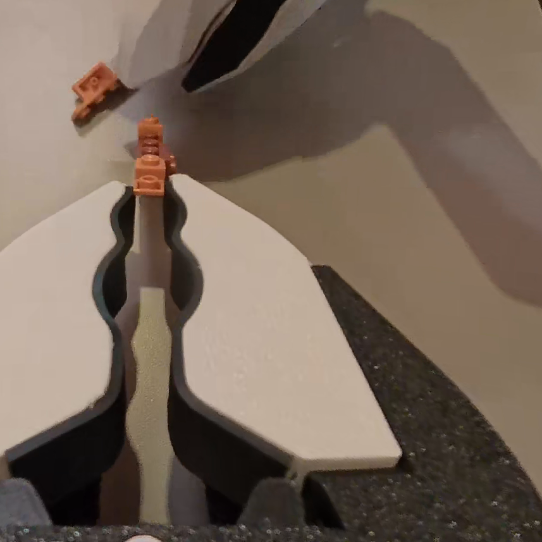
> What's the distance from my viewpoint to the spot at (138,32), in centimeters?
About 13.2 cm from the camera.
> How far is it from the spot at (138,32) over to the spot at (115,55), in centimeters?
They're about 6.6 cm apart.
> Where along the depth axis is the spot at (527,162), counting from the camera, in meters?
It's about 0.224 m away.
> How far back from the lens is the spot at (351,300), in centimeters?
I'd estimate 9.4 cm.
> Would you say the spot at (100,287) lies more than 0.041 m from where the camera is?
yes
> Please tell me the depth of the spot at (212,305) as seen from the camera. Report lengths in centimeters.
Somewhere near 8.7 cm.
